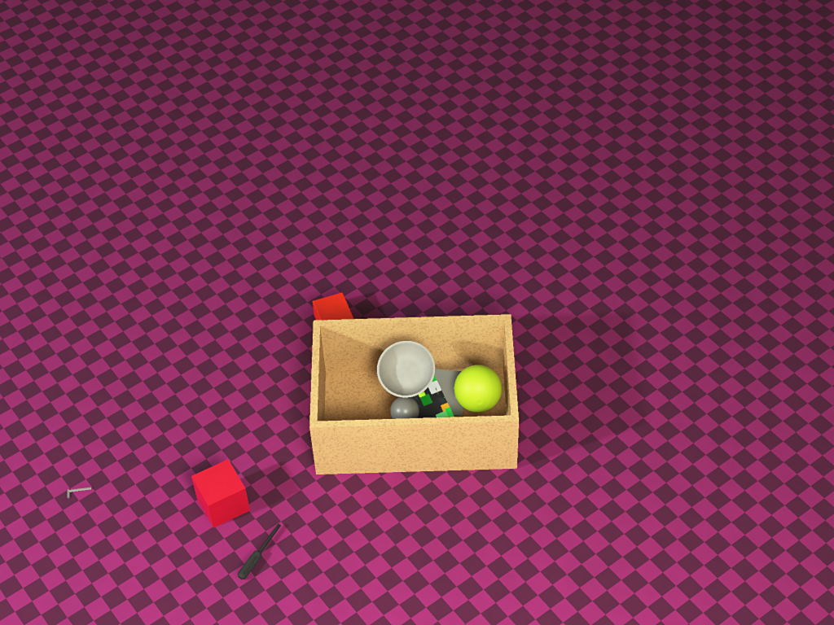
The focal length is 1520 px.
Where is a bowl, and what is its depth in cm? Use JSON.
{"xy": [406, 369], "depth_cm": 227.4}
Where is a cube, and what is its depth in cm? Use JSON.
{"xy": [221, 493], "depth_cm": 218.0}
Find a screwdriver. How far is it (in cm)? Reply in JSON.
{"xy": [255, 557], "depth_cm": 216.2}
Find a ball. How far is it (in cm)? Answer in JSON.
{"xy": [404, 408], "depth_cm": 222.9}
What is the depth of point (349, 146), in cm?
272.3
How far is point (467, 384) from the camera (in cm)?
223.0
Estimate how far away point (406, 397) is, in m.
2.242
